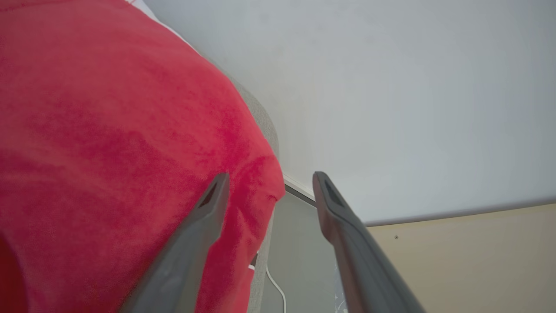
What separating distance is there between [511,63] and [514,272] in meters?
0.727

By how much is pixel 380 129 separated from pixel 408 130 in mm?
55

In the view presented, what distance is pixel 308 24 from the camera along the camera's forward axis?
0.307 meters

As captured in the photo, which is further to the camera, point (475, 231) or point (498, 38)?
point (475, 231)

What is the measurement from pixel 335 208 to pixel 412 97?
392mm

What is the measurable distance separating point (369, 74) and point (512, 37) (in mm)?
194

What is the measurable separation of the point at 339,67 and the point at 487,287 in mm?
916

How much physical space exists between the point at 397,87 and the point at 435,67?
60 millimetres

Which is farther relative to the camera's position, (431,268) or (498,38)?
(431,268)

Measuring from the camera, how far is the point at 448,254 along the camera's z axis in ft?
2.648

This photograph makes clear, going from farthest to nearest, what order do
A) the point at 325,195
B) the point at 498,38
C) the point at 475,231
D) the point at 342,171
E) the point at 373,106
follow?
1. the point at 475,231
2. the point at 342,171
3. the point at 373,106
4. the point at 498,38
5. the point at 325,195

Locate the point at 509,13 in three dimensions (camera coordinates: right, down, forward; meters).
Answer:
(0.300, -0.209, 0.253)

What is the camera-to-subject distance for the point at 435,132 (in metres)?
0.433

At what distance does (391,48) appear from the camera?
12.56 inches

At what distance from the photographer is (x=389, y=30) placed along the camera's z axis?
11.74 inches

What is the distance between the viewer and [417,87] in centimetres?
36.1

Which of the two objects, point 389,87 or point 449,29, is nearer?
point 449,29

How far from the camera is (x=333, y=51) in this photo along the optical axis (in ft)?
1.095

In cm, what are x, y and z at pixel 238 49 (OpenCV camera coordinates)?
(-6.7, -20.4, 35.0)

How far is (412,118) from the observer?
417mm

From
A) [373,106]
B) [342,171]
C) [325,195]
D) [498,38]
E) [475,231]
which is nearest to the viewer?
[325,195]

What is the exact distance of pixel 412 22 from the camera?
0.285m

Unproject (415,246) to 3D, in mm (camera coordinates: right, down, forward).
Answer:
(560, 298, 861)
